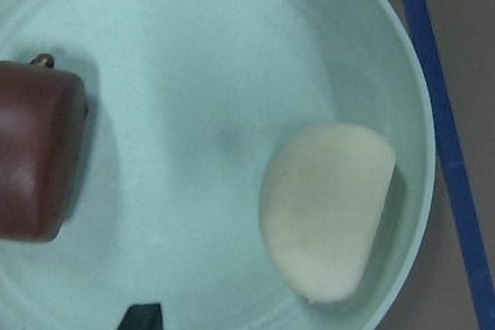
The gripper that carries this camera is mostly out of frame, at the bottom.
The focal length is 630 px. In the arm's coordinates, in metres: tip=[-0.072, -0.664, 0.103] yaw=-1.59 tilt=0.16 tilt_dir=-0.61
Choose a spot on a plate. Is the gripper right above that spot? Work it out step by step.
Plate: pixel (202, 19)
Where the gripper would land: (323, 263)
Error right in the picture ≈ -0.042 m
Error up in the picture ≈ 0.089 m
Picture right, in the arm's axes = (cos(yaw), sin(yaw)) = (cos(-1.59), sin(-1.59)) = (-0.019, -1.000)
Picture up, in the arm's axes = (-sin(yaw), cos(yaw)) = (1.000, -0.019)
Move = error right · picture right + error up · picture up = -0.042 · (-0.019, -1.000) + 0.089 · (1.000, -0.019) = (0.090, 0.040) m
Target = tip + move = (-0.072, -0.664) + (0.090, 0.040) = (0.018, -0.624) m
Length of the move = √(0.090² + 0.040²) = 0.098 m
Lined up (within 0.02 m)? 0.098 ≥ 0.02, so no
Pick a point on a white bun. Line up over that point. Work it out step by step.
White bun: pixel (328, 208)
Where the gripper would land: (323, 263)
Error right in the picture ≈ 0.003 m
Error up in the picture ≈ 0.019 m
Picture right, in the arm's axes = (cos(yaw), sin(yaw)) = (cos(-1.59), sin(-1.59)) = (-0.019, -1.000)
Picture up, in the arm's axes = (-sin(yaw), cos(yaw)) = (1.000, -0.019)
Move = error right · picture right + error up · picture up = 0.003 · (-0.019, -1.000) + 0.019 · (1.000, -0.019) = (0.019, -0.003) m
Target = tip + move = (-0.072, -0.664) + (0.019, -0.003) = (-0.053, -0.667) m
Length of the move = √(0.019² + (-0.003)²) = 0.019 m
Lined up before the move (within 0.02 m)? 0.019 < 0.02, so yes
